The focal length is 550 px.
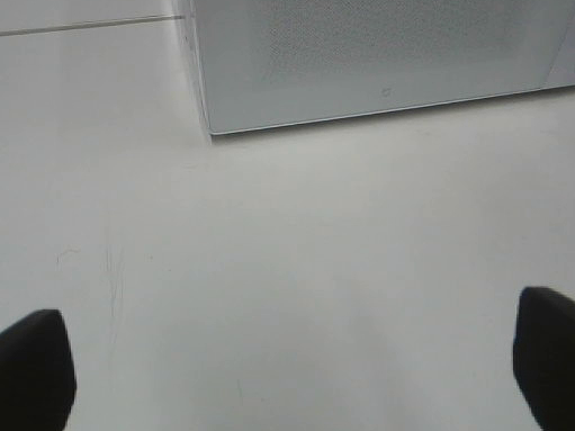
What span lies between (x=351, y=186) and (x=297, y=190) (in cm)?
5.0

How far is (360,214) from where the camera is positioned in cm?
48.4

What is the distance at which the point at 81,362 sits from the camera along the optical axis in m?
0.389

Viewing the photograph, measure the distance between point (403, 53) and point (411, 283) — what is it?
0.216 meters

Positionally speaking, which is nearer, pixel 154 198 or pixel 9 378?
pixel 9 378

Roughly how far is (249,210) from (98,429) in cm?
20.7

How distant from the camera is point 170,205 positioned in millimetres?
488

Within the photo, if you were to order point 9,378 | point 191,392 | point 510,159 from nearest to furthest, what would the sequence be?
point 9,378 < point 191,392 < point 510,159

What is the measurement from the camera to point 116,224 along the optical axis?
473 mm

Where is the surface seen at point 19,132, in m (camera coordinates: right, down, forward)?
(-0.262, -0.082, 0.549)

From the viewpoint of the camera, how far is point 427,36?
50.2 centimetres

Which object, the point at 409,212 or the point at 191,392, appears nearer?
the point at 191,392

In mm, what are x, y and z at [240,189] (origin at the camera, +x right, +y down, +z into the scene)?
(-43, -24, 503)

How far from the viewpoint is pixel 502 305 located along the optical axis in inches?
16.73

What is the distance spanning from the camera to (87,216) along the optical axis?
0.478 m

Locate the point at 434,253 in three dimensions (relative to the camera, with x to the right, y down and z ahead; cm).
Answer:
(12.1, 3.1, 45.7)

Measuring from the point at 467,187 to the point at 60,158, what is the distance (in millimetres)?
380

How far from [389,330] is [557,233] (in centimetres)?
18.2

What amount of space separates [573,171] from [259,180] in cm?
29.7

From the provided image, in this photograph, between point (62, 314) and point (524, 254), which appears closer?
point (62, 314)

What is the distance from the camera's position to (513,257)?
45.6 centimetres

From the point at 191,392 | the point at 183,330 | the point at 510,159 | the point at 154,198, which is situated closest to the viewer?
the point at 191,392

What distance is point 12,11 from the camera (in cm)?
70.0
